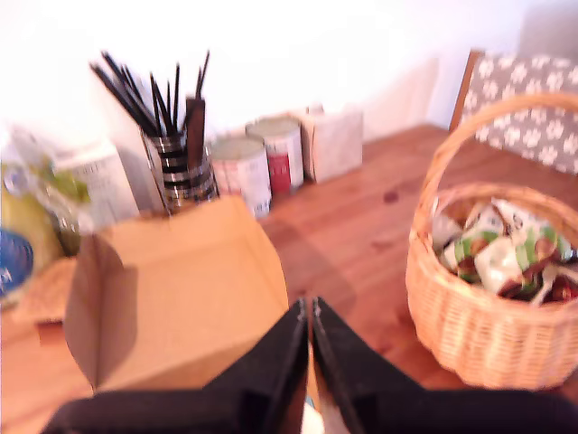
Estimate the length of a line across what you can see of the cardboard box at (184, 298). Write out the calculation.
Physical size: about 21.4 cm
Edge pixels: (64, 328), (282, 274)
Apparent size = sqrt((282 - 64)^2 + (328 - 274)^2) = 225 px
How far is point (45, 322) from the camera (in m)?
0.53
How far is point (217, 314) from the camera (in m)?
0.45
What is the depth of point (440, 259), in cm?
45.8
